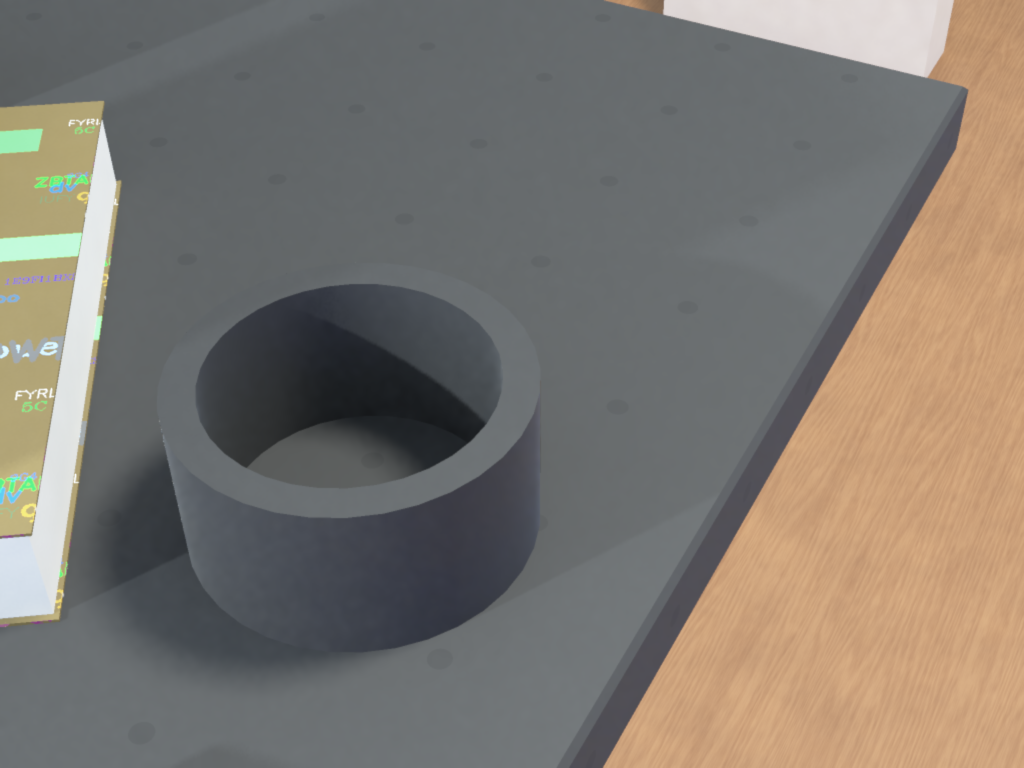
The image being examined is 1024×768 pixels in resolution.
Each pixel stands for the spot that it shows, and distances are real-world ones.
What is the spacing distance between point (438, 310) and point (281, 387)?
2.00 inches

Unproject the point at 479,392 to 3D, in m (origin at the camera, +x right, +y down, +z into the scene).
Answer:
(-0.009, 0.002, 0.413)

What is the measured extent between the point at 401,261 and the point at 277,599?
6.19 inches

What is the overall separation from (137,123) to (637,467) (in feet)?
0.81

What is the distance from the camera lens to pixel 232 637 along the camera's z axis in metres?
0.38

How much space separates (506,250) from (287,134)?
106mm

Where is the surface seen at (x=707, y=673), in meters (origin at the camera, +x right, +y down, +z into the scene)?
(0.168, 0.249, 1.323)

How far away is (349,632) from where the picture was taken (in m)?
0.37

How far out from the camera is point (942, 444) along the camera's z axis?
1529mm

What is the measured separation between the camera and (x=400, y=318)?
0.41 meters

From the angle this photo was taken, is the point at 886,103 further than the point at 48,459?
Yes

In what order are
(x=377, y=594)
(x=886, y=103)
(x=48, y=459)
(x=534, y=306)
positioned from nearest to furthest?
(x=377, y=594), (x=48, y=459), (x=534, y=306), (x=886, y=103)

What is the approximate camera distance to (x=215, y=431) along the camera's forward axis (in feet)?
1.32

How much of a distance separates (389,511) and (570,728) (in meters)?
0.07

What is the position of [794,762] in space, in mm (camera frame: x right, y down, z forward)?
(230, 309, 1255)

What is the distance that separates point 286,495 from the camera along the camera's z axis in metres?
0.35

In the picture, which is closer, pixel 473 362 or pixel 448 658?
pixel 448 658

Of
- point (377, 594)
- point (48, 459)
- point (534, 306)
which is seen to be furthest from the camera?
point (534, 306)

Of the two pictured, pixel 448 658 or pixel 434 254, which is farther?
pixel 434 254

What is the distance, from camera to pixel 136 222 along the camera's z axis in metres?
0.51

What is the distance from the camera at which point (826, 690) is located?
1.31m

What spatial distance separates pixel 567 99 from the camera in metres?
0.57
